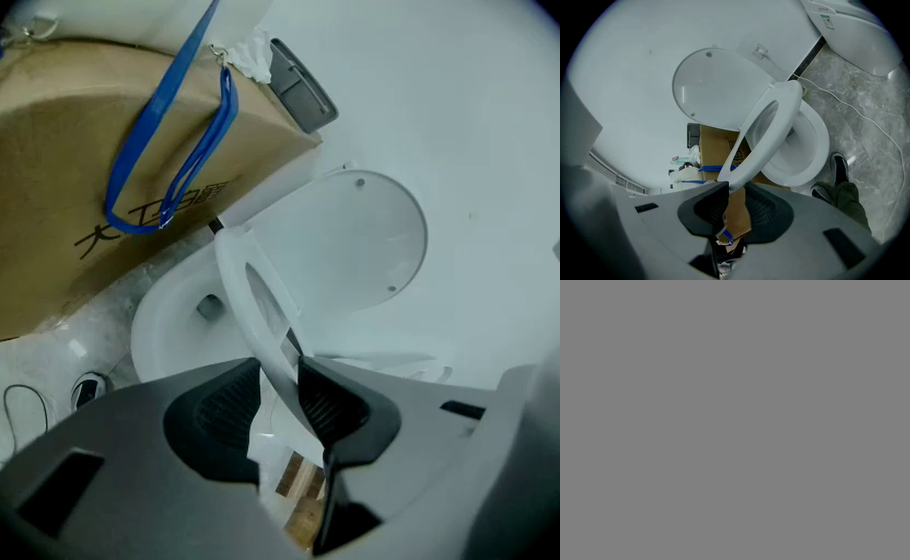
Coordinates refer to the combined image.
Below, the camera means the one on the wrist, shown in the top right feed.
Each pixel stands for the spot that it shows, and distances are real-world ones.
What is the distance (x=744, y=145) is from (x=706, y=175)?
367mm

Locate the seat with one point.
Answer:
[770,137]

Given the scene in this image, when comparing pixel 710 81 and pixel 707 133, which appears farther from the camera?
pixel 707 133

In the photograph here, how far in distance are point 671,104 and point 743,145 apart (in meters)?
0.63

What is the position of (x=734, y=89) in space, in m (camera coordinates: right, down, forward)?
(-0.009, -0.224, 0.322)

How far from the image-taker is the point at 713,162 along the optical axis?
1.447ft

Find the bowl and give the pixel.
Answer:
[809,147]

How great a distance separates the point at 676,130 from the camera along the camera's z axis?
0.70m

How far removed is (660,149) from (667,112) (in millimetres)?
604

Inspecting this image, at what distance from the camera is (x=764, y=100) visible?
361mm

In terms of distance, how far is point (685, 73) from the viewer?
0.23 meters

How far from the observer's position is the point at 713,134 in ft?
1.85

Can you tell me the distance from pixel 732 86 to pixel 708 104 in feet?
0.45

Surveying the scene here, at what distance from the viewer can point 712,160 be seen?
446 millimetres

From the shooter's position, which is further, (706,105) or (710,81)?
(706,105)

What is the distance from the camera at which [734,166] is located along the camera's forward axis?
0.44 meters

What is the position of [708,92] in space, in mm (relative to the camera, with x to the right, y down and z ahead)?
(-119, -207, 316)

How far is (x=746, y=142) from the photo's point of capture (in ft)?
2.19

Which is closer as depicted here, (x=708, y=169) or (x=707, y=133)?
(x=708, y=169)
